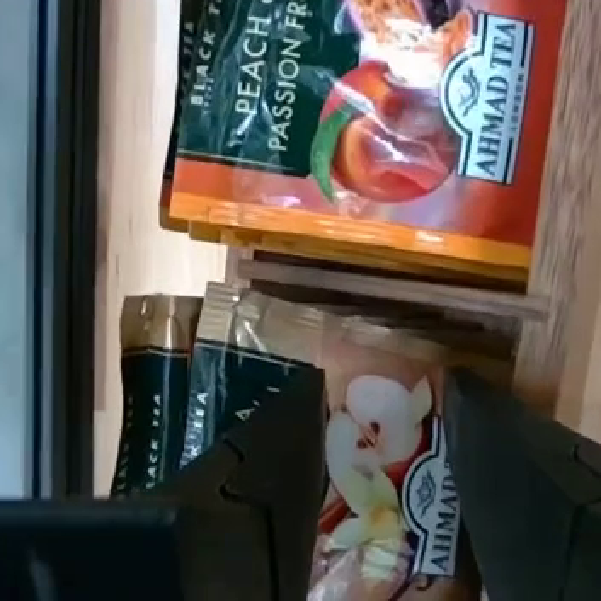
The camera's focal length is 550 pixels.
forward distance from the fingertips along the gripper's axis to the red-orange peach sachet seen at x=368, y=106 (m): 0.010
end effector tip to the pale sachet seen at x=383, y=433 distance (m): 0.010
pre-approach fingertip alignment for the red-orange peach sachet seen at x=368, y=106 (m): left 0.004, then up 0.054
